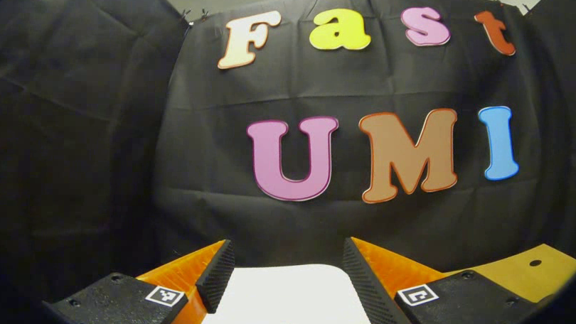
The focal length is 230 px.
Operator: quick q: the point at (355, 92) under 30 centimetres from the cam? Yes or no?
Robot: no
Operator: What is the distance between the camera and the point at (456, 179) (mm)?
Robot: 558 millimetres, roughly.
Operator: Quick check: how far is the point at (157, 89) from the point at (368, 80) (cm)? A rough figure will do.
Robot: They're about 80 centimetres apart.
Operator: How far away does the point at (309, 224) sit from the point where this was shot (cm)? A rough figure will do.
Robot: 68 centimetres from the camera.
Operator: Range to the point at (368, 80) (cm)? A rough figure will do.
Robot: It's roughly 63 centimetres from the lens.
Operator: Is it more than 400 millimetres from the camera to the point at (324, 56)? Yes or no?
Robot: yes
